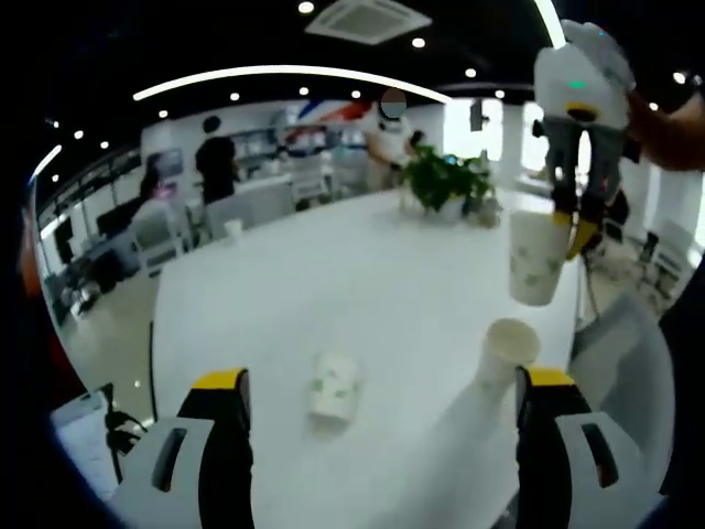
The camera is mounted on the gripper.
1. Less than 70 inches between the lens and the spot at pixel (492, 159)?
nope
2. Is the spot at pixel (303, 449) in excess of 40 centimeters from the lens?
nope
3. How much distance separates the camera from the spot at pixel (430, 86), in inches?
around 162.8 inches
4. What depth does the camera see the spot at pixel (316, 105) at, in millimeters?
around 4364 millimeters
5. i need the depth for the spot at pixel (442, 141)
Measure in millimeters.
around 5395 millimeters
